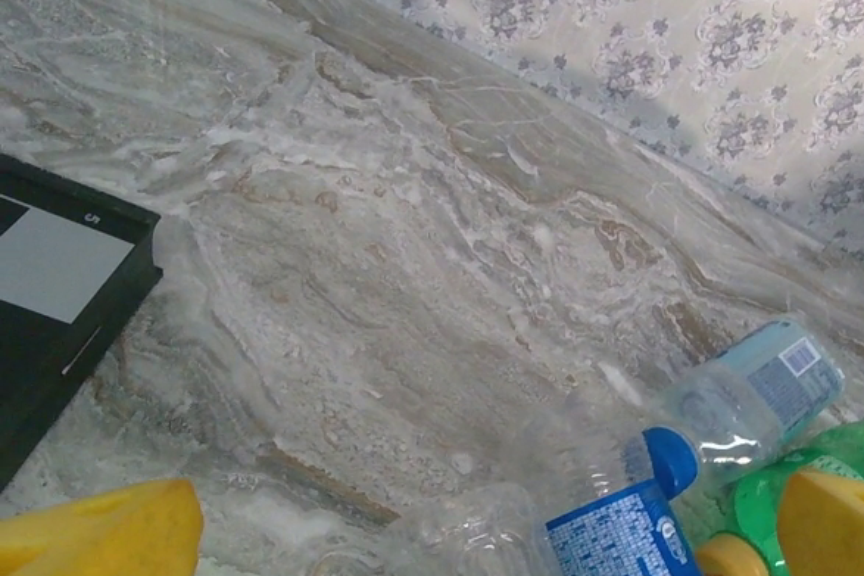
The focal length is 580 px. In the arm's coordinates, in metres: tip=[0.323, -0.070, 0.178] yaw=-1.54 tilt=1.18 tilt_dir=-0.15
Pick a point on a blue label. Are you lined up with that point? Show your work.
Blue label: at (618, 548)
Where the gripper would land if lowered vertically: below the picture
Offset right in the picture ≈ 0.100 m
Offset up in the picture ≈ 0.032 m
Picture right, in the arm's axes = (cos(yaw), sin(yaw)) = (cos(-1.54), sin(-1.54)) = (0.031, -1.000)
Picture up, in the arm's axes = (-sin(yaw), cos(yaw)) = (1.000, 0.031)
Move = offset right × picture right + offset up × picture up = 0.100 × (0.031, -1.000) + 0.032 × (1.000, 0.031) = (0.035, -0.099) m
Target = tip + move = (0.323, -0.070) + (0.035, -0.099) = (0.358, -0.169) m
Length of the move = √(0.035² + (-0.099)²) = 0.105 m
Lined up (within 0.02 m)? 0.105 ≥ 0.02, so no
